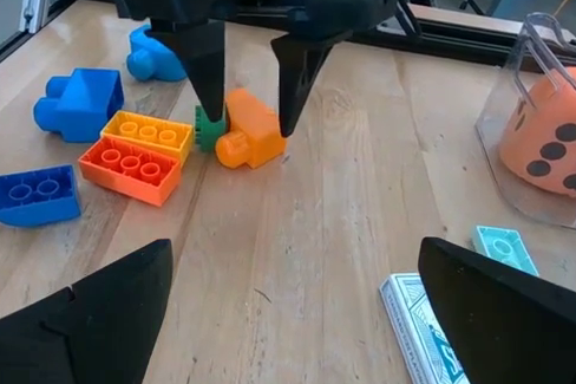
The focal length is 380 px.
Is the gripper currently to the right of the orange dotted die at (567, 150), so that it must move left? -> nope
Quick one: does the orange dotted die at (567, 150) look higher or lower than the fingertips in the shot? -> Higher.
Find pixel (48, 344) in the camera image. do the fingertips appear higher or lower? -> Higher.
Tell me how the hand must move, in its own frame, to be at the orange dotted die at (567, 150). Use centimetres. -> Right: 23.2 centimetres, down: 2.1 centimetres and forward: 19.1 centimetres.
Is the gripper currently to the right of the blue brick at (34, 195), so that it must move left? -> yep
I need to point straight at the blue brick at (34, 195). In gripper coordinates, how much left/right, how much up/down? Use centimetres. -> Left: 15.4 centimetres and down: 3.4 centimetres.
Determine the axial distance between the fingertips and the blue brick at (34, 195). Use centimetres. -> Approx. 12.9 centimetres.
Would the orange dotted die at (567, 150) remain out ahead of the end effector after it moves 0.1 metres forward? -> yep
